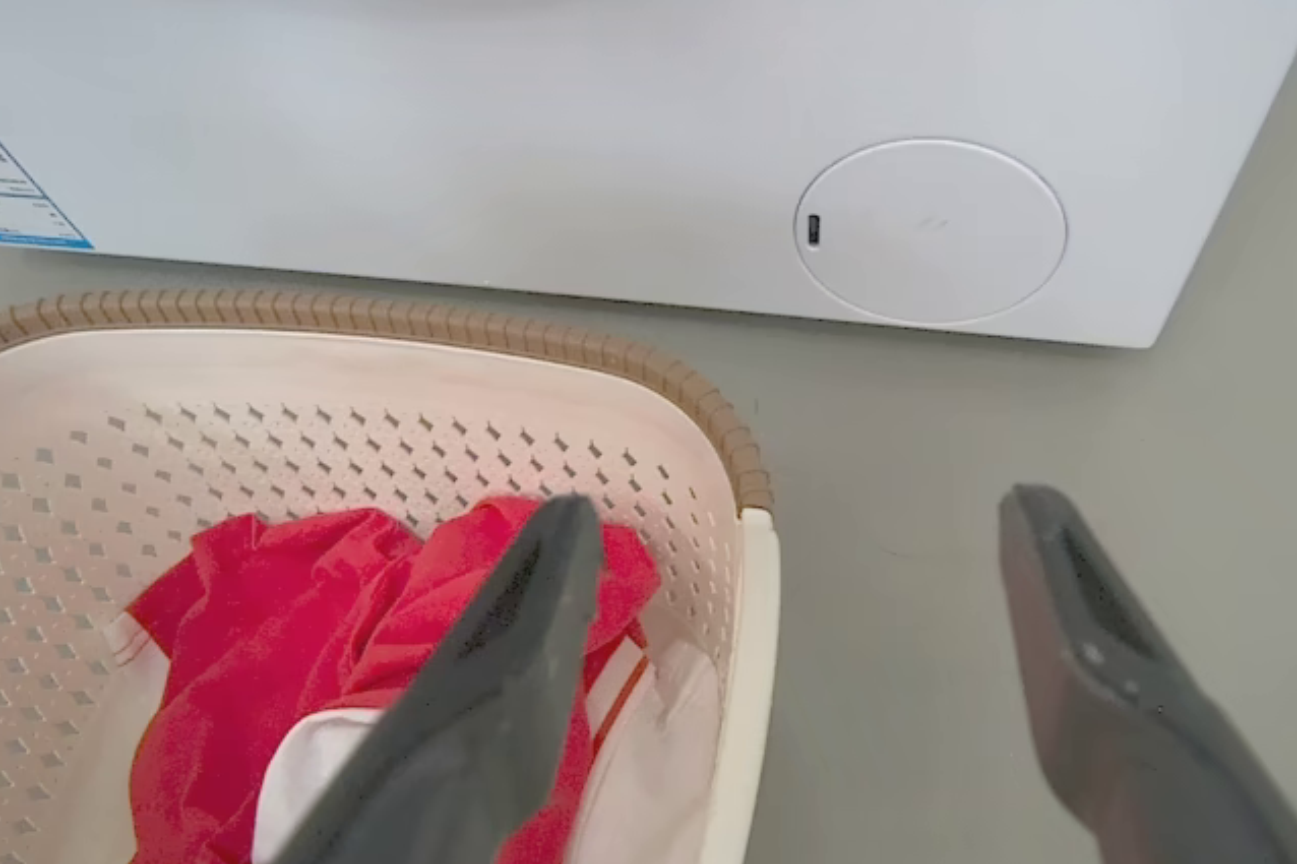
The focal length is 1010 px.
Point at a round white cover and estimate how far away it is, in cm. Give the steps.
Position in the image: (930, 234)
Edges: (793, 218), (1066, 247)
Span in pixels = √((1066 - 793)² + (247 - 218)²) = 275 px
True span ≈ 10.7 cm
Distance = focal length × true span / span in pixels = 1010 × 10.7 / 275 = 39.3 cm
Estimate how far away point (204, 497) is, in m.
0.376
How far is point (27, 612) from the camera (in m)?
0.346
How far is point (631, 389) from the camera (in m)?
0.325
